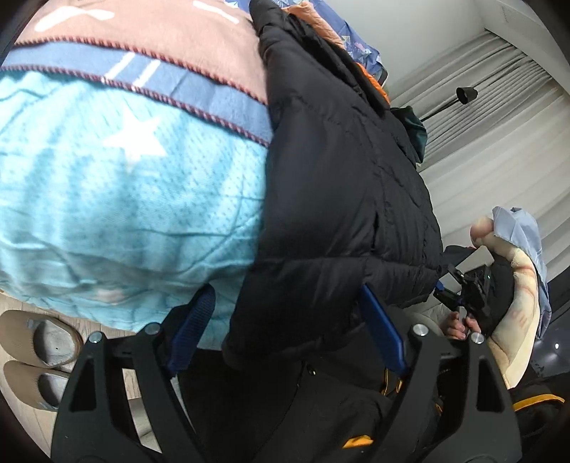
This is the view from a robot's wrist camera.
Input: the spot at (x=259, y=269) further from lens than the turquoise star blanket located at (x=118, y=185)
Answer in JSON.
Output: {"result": true}
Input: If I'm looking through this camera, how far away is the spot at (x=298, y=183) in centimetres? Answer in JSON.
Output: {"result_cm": 9.3}
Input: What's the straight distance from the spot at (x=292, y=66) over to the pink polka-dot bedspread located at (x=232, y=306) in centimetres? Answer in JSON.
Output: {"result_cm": null}
